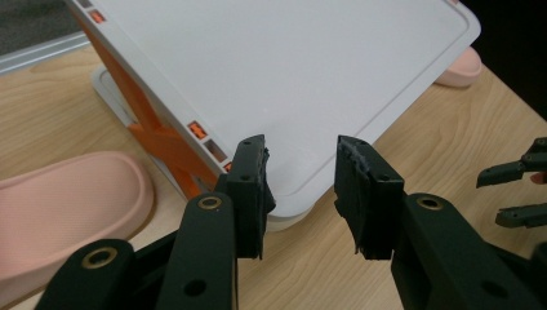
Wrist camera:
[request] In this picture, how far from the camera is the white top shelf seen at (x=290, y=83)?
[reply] 16.0 cm.
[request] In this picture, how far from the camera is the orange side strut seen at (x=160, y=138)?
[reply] 18.9 cm.
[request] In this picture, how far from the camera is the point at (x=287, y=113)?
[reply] 15.2 cm.
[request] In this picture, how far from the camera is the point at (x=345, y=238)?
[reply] 30.8 cm.
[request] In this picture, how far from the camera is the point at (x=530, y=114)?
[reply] 46.9 cm.
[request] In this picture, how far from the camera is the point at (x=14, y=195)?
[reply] 22.6 cm.
